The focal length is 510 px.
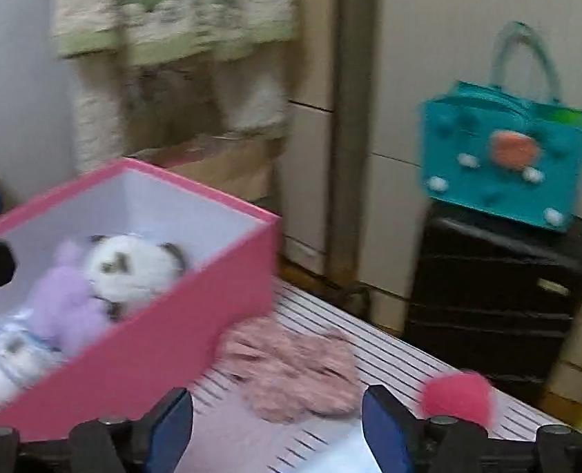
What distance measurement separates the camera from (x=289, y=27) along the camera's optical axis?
46.20 inches

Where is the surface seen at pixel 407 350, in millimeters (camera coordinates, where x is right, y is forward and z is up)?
(108, 457, -103)

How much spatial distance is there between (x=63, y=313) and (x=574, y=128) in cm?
80.4

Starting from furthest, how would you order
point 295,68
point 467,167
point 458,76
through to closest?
1. point 295,68
2. point 458,76
3. point 467,167

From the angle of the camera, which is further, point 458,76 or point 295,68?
point 295,68

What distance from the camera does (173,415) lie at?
11.6 centimetres

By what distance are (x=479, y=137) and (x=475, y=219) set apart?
0.16 m

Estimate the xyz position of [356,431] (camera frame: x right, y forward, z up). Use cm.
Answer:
(5.2, 37.6, -15.0)

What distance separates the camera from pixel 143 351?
34.2 cm

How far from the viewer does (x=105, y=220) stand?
537mm

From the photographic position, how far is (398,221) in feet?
4.10

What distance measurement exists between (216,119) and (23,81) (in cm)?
64.6

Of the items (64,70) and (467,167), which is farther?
(64,70)

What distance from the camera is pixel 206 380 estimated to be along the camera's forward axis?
0.42 m

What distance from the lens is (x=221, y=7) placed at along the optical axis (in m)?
1.11

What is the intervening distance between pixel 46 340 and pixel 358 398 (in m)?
0.28

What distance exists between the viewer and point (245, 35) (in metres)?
1.17

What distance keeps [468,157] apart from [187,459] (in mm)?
743

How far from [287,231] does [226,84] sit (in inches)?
20.25

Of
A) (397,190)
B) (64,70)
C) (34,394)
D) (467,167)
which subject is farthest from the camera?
(64,70)

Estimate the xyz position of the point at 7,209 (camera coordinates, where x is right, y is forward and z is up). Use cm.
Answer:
(-95.2, 155.6, 10.8)

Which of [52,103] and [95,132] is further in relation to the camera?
[52,103]

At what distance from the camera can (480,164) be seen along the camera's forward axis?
88.9 centimetres
